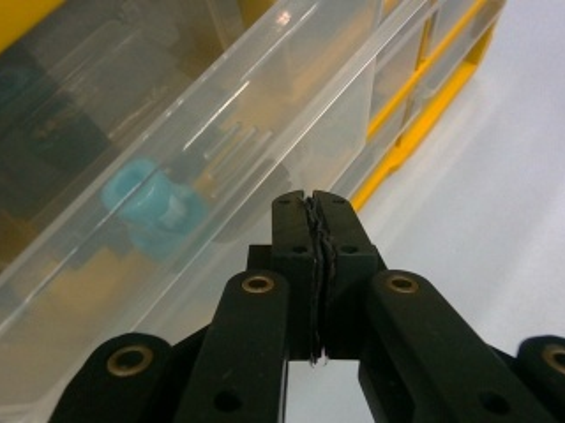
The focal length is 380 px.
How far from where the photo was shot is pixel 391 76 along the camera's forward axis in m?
0.228

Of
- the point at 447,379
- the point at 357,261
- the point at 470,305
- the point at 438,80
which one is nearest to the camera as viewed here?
the point at 447,379

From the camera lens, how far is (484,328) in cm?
30.7

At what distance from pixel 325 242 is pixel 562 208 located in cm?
34.0

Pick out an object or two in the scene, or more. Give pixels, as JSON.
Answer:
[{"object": "small teal cylinder", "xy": [154, 205]}]

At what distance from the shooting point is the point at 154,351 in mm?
60

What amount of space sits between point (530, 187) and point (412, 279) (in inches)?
13.22

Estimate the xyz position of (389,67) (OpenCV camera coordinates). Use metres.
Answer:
(0.060, -0.081, 0.217)

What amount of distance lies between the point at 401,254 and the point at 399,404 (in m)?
0.287

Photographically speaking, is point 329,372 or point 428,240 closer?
point 329,372

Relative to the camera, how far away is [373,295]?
7.4cm

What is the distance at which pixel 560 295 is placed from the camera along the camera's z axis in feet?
1.015

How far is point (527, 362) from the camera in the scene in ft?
0.192

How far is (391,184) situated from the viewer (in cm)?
36.6

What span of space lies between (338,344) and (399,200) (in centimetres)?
29.2

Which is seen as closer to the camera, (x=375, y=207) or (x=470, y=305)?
(x=470, y=305)

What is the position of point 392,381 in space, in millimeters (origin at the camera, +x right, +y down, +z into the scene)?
(19, 30, 67)

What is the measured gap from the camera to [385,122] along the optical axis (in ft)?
0.866
